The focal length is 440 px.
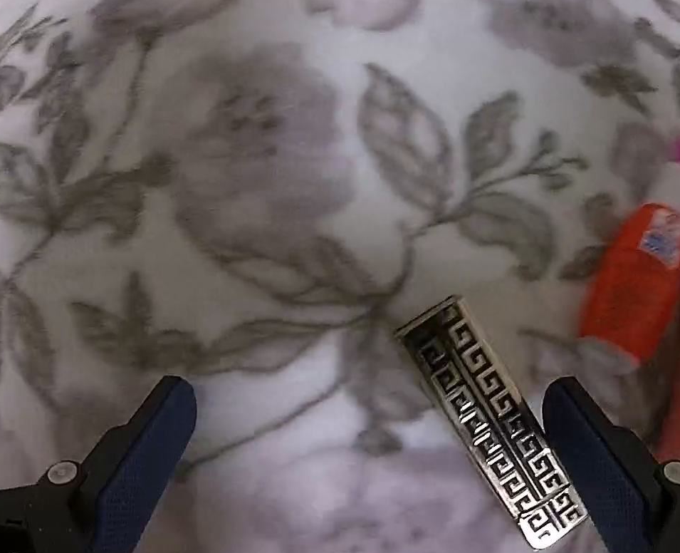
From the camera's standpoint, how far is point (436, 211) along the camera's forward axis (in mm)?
126

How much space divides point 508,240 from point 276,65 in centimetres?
9.4

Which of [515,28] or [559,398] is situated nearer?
[559,398]

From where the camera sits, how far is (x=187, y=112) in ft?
0.43

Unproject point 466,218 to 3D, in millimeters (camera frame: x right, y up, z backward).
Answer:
(37, 17, -126)

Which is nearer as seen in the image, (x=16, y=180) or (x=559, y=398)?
(x=559, y=398)

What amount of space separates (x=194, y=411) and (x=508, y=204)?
11.2 cm

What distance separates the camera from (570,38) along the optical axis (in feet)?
0.44

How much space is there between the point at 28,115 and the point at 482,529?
0.22m

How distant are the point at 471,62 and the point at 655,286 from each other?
9.5 cm

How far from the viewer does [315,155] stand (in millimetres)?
128

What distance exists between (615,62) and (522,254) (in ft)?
0.31

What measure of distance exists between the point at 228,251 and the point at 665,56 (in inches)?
7.68

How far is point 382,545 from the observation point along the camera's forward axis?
0.11 m

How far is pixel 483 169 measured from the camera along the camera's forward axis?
5.02 inches

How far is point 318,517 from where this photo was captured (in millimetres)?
115

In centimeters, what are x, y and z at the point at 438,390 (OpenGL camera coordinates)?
(2.8, -3.2, -11.8)

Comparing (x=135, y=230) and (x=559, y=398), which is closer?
(x=559, y=398)

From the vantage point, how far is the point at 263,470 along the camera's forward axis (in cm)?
11.7

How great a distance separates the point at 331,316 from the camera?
0.12 m

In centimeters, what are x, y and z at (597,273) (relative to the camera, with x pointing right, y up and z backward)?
(8.2, 0.0, -12.2)
